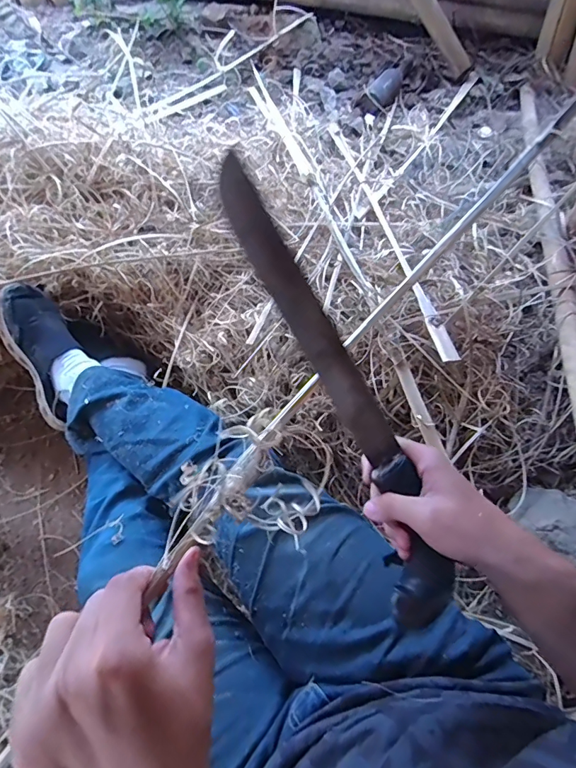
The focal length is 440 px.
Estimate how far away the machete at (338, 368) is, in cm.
33.4
